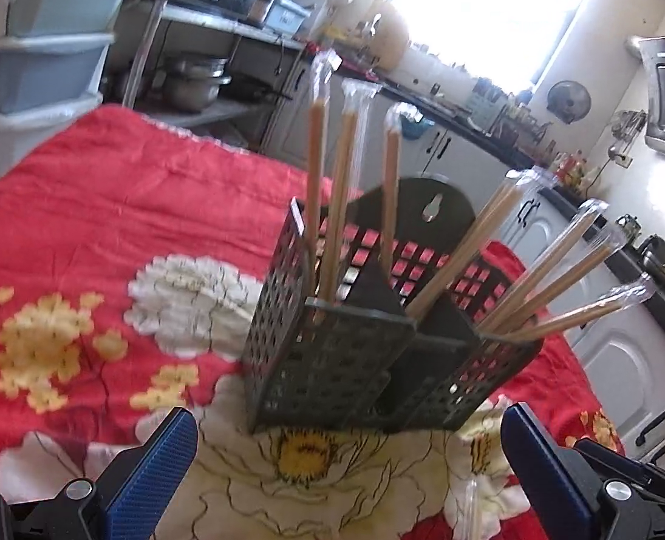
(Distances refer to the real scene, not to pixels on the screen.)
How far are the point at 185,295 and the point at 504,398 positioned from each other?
0.301m

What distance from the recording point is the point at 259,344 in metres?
0.215

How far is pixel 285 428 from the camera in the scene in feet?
0.687

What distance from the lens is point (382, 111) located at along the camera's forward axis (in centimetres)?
174.4

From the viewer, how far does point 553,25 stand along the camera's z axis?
1783 millimetres

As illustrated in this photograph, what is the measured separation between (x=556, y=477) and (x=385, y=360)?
0.129 meters

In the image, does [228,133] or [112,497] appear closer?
[112,497]

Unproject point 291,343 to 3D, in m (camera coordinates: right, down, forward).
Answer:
(-0.019, 0.034, 0.172)

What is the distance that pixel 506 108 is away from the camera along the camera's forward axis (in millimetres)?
2009

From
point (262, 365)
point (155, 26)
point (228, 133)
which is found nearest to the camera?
point (262, 365)

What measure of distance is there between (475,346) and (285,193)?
1.163 feet

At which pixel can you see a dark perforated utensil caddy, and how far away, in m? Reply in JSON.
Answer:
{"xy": [344, 367], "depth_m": 0.191}

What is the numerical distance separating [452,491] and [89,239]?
34.5cm

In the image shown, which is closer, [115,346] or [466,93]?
[115,346]

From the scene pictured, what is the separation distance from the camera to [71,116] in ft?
2.068

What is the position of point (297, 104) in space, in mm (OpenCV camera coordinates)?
(-186, -871, 1820)

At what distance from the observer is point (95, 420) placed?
0.161 m

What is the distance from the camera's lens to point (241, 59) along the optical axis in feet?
5.746
